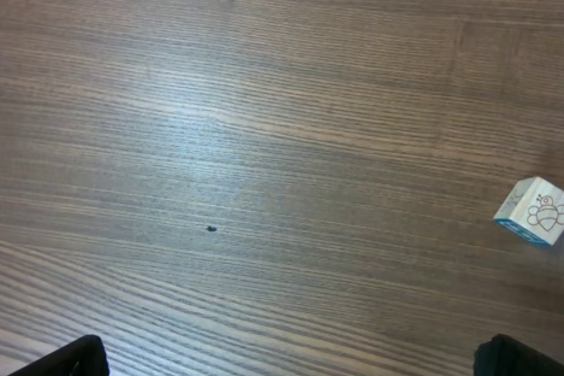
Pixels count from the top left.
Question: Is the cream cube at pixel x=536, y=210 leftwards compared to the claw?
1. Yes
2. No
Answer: 2.

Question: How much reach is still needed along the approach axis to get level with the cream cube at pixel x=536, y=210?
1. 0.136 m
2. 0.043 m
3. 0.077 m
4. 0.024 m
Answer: 1.

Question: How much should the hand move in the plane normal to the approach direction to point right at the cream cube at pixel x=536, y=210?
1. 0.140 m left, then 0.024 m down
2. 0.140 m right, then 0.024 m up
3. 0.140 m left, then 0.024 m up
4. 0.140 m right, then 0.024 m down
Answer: 4.

